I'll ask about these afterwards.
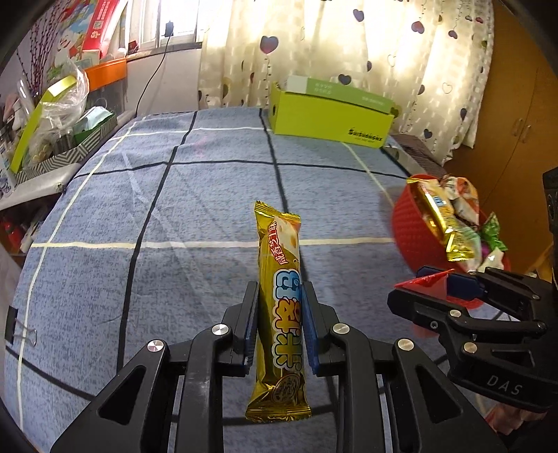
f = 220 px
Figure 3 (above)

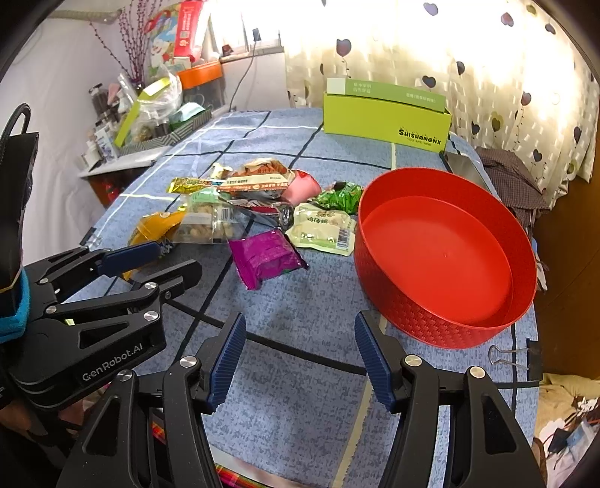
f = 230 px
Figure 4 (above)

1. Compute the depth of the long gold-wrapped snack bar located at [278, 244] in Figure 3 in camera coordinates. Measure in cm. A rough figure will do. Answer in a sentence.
The distance between the lens and the long gold-wrapped snack bar located at [278, 244] in Figure 3 is 12 centimetres.
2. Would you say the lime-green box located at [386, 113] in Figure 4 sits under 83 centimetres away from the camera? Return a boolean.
true
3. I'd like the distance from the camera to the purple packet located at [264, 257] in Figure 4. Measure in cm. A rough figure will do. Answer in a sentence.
From where the picture was taken, the purple packet located at [264, 257] in Figure 4 is about 21 centimetres away.
